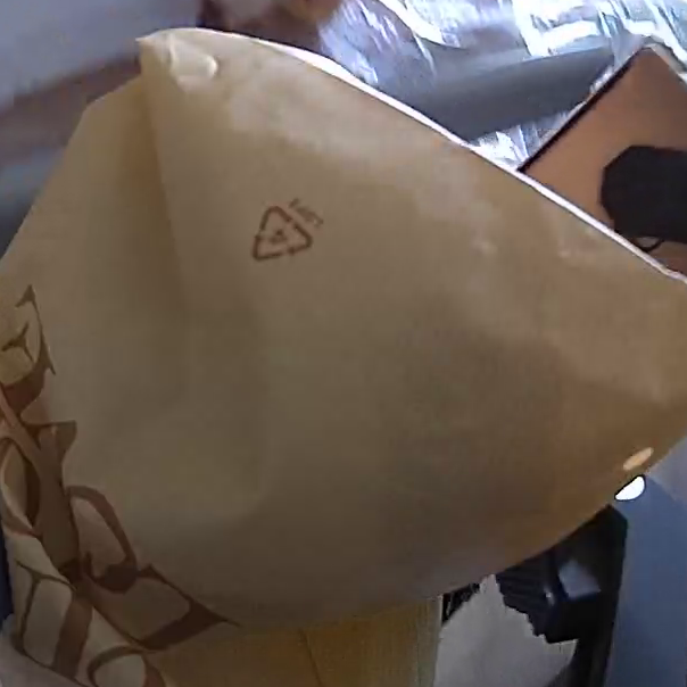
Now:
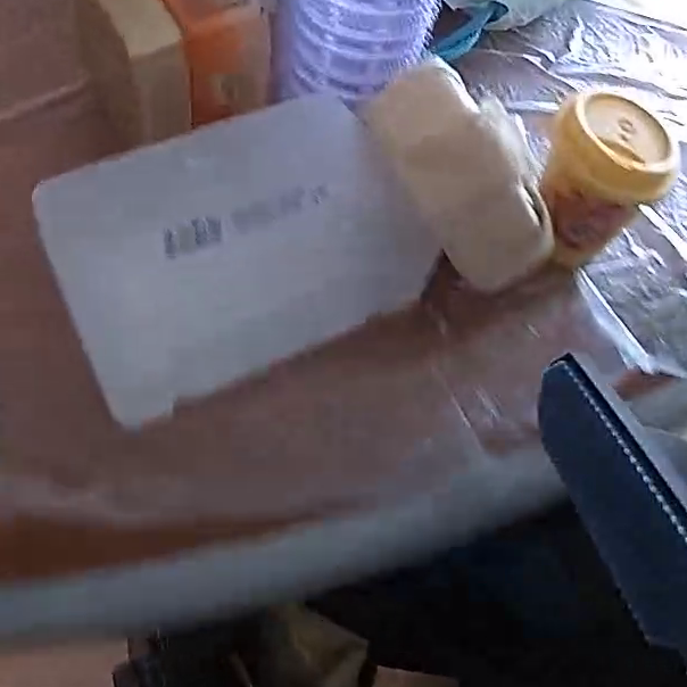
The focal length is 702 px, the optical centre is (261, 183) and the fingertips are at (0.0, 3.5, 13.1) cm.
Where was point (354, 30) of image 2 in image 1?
out of view
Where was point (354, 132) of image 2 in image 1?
out of view
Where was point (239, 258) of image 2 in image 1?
out of view
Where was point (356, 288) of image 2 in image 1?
[145, 11]
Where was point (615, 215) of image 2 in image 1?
out of view
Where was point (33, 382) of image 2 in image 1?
out of view
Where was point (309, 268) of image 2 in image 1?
out of view
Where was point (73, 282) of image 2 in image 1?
out of view
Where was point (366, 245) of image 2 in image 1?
out of view
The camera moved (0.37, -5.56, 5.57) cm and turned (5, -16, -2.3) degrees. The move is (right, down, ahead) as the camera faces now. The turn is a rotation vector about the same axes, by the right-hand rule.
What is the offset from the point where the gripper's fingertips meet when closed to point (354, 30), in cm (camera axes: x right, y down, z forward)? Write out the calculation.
In image 1: out of view, so can't triangulate
Depth ≈ 17.0 cm
Right of the camera = (x − centre x) × depth / focal length = (354 − 261) × 17.0 / 702 = 2.3 cm
Down from the camera = (y − centre y) × depth / focal length = (30 − 183) × 17.0 / 702 = -3.7 cm
Offset = (right, down, depth) − fingertips = (2.3, -3.7, 17.0) − (0.0, 3.5, 13.1) = (2.3, -7.2, 3.9) cm
Between the fingers? no
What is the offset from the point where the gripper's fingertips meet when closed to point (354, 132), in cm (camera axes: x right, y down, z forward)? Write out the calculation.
In image 1: out of view, so can't triangulate
Depth ≈ 16.1 cm
Right of the camera = (x − centre x) × depth / focal length = (354 − 261) × 16.1 / 702 = 2.1 cm
Down from the camera = (y − centre y) × depth / focal length = (132 − 183) × 16.1 / 702 = -1.2 cm
Offset = (right, down, depth) − fingertips = (2.1, -1.2, 16.1) − (0.0, 3.5, 13.1) = (2.1, -4.7, 3.0) cm
Between the fingers? no
